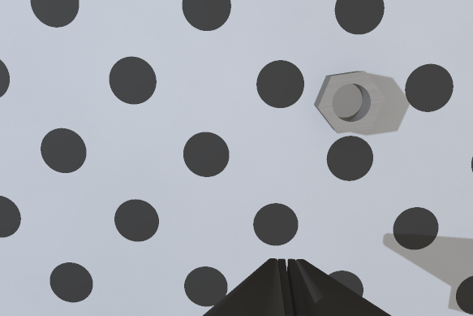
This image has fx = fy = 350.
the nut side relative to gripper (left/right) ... Right.
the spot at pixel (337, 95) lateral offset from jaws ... 2cm right.
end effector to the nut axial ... 3cm.
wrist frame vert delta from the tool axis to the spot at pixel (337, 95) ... 4cm up.
